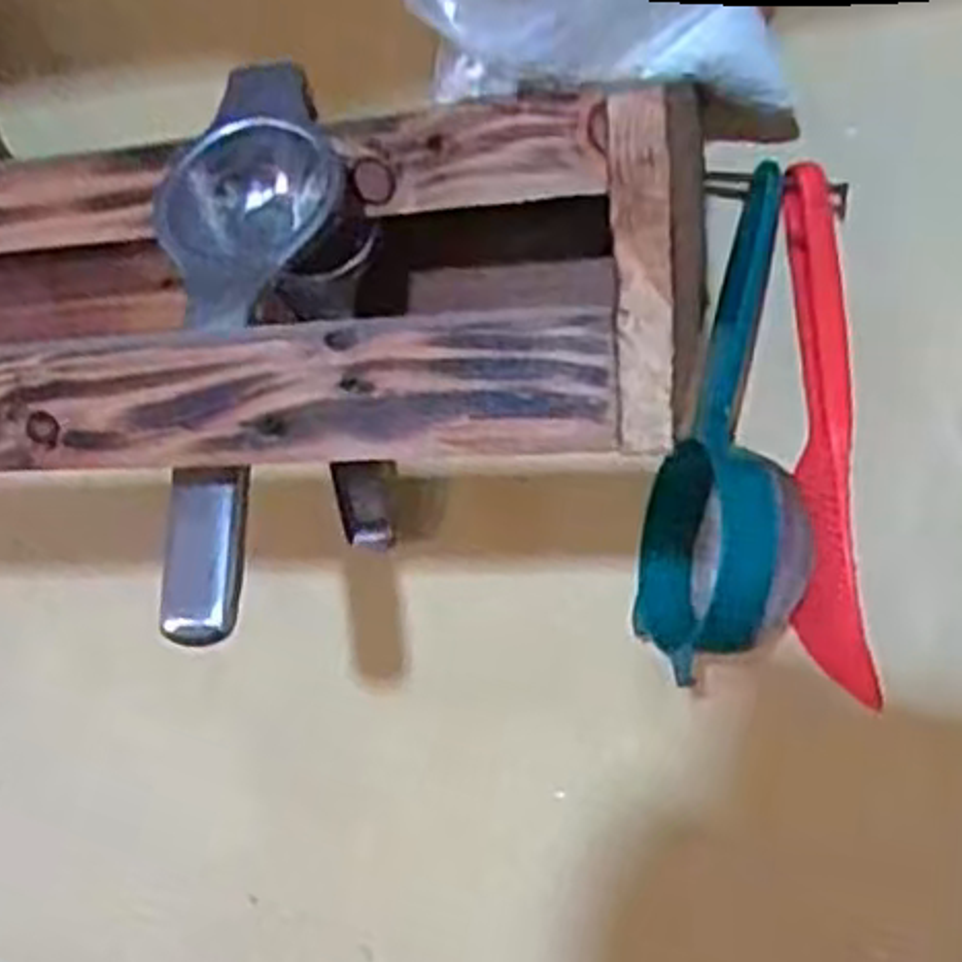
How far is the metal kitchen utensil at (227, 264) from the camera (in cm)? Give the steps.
Edges: (304, 76), (161, 635)
True size ≈ 18.7 cm
Size in pixels = sqrt((304 - 161)^2 + (635 - 76)^2) = 577 px
Focal length ≈ 1260 px
Distance from the camera = focal length * true size / size in pixels = 1260 * 18.7 / 577 = 40.8 cm
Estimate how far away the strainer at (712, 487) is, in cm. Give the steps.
Edges: (763, 162), (691, 686)
True size ≈ 19.3 cm
Size in pixels = sqrt((763 - 691)^2 + (686 - 162)^2) = 529 px
Distance from the camera = focal length * true size / size in pixels = 1260 * 19.3 / 529 = 46.0 cm
